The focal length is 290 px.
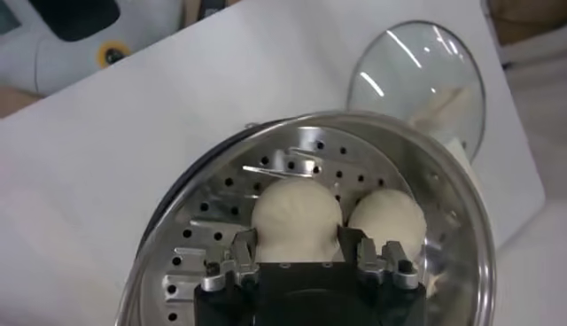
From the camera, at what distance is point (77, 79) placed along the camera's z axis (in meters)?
0.754

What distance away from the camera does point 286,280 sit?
149 millimetres

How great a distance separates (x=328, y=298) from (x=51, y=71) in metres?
0.917

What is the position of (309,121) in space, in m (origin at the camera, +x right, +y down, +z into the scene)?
(0.015, -0.030, 0.190)

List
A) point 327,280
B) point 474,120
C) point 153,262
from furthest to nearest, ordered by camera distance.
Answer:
point 474,120
point 153,262
point 327,280

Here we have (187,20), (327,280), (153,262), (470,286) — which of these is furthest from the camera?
(187,20)

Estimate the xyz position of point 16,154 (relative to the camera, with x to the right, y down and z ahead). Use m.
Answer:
(-0.292, -0.015, 0.313)

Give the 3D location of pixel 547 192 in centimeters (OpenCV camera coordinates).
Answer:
(57.7, 5.4, 63.6)

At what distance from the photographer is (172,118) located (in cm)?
36.3

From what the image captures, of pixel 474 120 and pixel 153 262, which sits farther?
pixel 474 120

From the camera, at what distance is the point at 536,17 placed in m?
1.124

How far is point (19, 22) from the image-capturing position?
71.4cm

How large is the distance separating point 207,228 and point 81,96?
0.233 meters

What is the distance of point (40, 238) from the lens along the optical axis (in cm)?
32.5

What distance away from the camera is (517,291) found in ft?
1.619

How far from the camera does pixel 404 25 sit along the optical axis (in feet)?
1.538

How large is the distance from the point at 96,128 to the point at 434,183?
36.9 cm

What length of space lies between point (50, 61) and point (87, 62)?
82 mm

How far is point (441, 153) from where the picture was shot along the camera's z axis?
0.226 metres

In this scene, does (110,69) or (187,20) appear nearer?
(110,69)

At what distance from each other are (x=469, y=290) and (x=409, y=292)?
169mm

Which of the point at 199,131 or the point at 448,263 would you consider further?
the point at 199,131

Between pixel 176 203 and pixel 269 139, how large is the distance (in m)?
0.097
